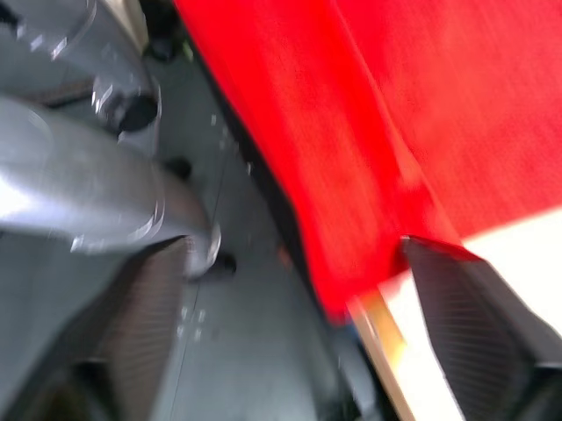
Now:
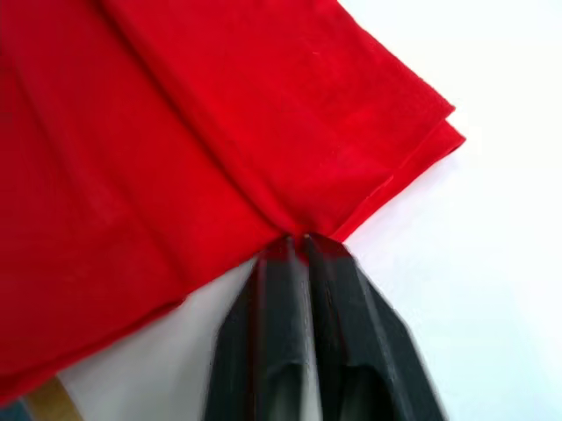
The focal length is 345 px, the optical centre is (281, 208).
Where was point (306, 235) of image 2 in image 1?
on the gripper
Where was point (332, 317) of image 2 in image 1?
on the gripper
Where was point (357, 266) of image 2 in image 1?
on the gripper
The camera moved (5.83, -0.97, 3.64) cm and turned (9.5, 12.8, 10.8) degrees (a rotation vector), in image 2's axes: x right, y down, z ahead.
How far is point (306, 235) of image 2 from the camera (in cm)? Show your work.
Same point in image 1: it moves with the camera, so can't triangulate
Depth ≈ 8.8 cm
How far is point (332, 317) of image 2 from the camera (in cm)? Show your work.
Same point in image 1: it moves with the camera, so can't triangulate
Depth ≈ 6.3 cm
